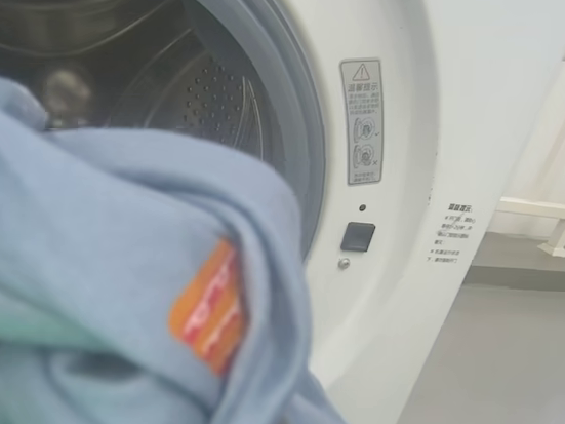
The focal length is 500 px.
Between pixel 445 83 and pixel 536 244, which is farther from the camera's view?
pixel 536 244

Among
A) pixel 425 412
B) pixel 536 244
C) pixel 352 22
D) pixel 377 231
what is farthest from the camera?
pixel 536 244

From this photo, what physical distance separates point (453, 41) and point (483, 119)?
0.06 meters

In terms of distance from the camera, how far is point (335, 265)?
362mm

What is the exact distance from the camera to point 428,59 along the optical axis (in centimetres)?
30.0

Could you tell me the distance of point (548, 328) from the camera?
1.27 meters

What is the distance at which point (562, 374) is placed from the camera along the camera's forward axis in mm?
1105

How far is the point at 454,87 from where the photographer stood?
31.1 cm

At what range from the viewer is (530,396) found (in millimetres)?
1012

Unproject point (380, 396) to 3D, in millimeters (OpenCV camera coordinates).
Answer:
(76, 147, 418)

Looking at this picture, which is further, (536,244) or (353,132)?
(536,244)

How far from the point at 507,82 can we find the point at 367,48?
0.298 feet

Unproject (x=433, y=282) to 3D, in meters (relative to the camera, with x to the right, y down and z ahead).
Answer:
(0.105, 0.051, 0.380)

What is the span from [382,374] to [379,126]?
0.642 ft

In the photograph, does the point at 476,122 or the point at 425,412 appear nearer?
the point at 476,122

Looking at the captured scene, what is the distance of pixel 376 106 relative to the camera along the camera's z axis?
12.43 inches

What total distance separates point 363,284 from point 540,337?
1.02 meters

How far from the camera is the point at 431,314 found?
15.49 inches

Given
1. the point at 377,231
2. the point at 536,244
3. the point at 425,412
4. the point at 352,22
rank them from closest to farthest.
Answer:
the point at 352,22 < the point at 377,231 < the point at 425,412 < the point at 536,244

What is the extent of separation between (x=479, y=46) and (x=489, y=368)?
91.2cm

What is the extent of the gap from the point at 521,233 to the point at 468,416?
0.76m

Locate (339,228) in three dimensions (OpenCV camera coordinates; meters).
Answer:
(0.037, 0.011, 0.349)

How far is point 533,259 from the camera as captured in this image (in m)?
1.46
